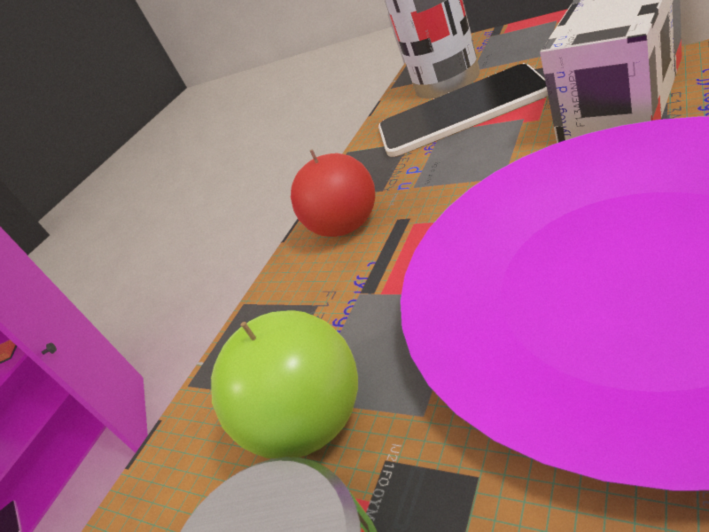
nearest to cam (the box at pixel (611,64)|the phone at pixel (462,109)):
The box.
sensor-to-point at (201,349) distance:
1865 millimetres.
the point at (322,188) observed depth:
378 millimetres.
